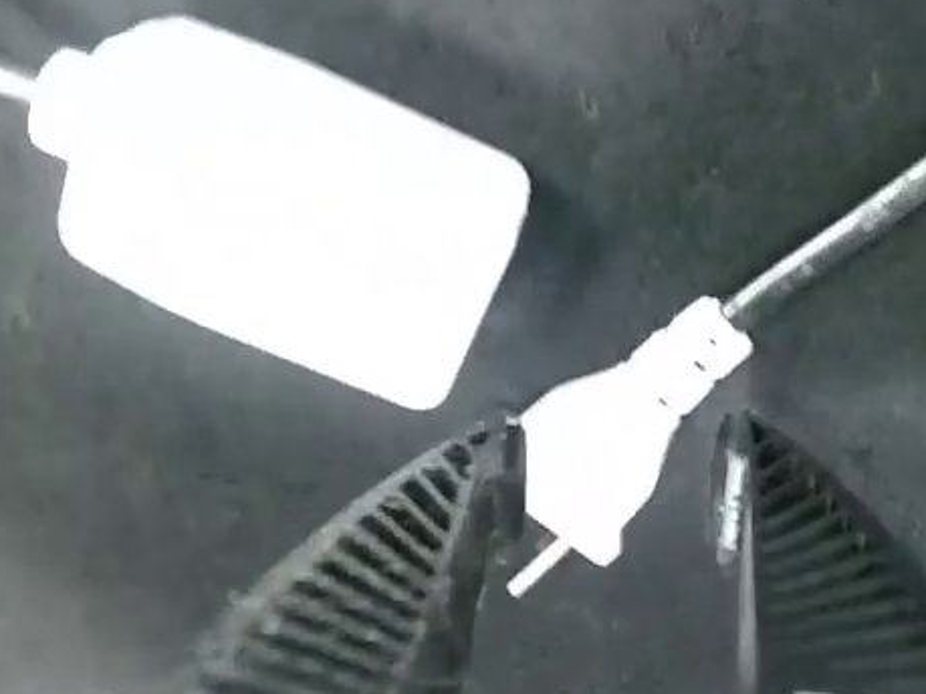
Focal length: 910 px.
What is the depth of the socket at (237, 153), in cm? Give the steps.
Real size: about 3.4 cm
Opposite edges: (166, 310), (283, 53)
Size in the image = sqrt((283 - 166)^2 + (310 - 53)^2) = 282 px
Distance from the camera = focal length * real size / size in the image = 910 * 3.4 / 282 = 11.0 cm
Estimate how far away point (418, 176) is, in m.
0.105
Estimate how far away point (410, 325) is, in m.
0.109
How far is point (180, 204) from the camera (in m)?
0.105
